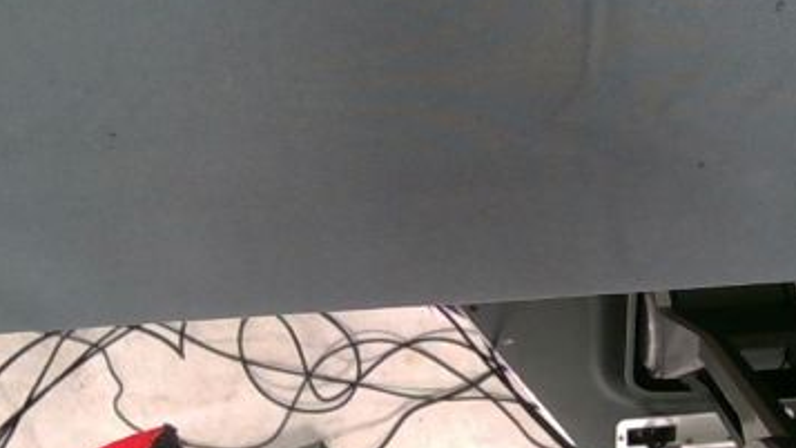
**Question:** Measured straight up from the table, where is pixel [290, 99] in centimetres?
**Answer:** 0.0

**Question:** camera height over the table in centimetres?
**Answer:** 21.4

